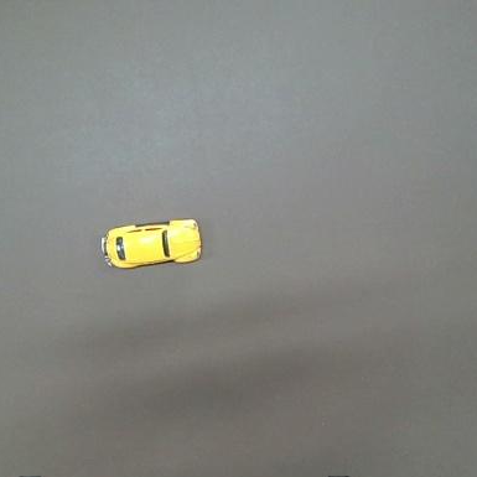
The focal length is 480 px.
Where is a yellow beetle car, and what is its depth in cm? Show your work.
Location: (129, 247)
Edge pixels: (102, 248), (200, 239)
Apparent size = √((200 − 102)² + (248 − 239)²) = 98 px
Actual size ≈ 11.2 cm
Depth = focal length × actual size ÷ apparent size = 480 × 11.2 ÷ 98 = 54.9 cm
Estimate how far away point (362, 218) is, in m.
0.56
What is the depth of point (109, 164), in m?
0.53
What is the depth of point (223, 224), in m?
0.55
